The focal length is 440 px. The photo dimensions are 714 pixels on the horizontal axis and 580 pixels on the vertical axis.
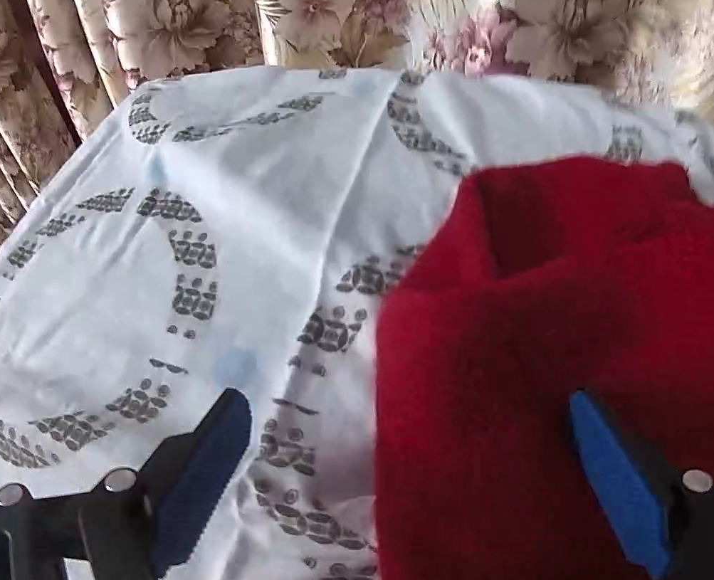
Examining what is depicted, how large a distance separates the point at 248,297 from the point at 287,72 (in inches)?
7.81

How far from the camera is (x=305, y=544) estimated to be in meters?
0.12

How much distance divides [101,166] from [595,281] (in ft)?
0.95

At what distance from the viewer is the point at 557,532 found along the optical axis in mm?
87

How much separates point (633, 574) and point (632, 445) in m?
0.04

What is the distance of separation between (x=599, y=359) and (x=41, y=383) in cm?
22.0

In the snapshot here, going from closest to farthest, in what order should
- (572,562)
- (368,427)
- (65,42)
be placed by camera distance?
(572,562)
(368,427)
(65,42)

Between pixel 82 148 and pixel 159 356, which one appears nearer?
pixel 159 356

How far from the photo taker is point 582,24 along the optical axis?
36.3cm

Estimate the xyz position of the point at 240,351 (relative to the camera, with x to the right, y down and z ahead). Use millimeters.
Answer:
(-45, 23, 162)

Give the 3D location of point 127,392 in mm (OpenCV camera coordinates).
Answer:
(-92, 41, 154)

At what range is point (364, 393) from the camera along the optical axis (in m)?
0.15

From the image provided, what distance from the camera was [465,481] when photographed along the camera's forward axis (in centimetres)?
9.9

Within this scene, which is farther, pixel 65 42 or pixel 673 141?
pixel 65 42

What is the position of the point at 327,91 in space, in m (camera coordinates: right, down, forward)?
(-0.022, -0.130, 0.268)

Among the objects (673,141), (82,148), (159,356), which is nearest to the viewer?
(159,356)

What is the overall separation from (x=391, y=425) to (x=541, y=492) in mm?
43

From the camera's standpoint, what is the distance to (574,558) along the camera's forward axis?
0.272 ft

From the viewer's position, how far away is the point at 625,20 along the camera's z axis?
34.8cm

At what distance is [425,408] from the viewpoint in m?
0.11

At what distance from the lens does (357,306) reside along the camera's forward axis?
0.17 m

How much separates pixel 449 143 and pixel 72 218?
228 mm

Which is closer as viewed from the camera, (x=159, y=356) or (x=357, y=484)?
(x=357, y=484)
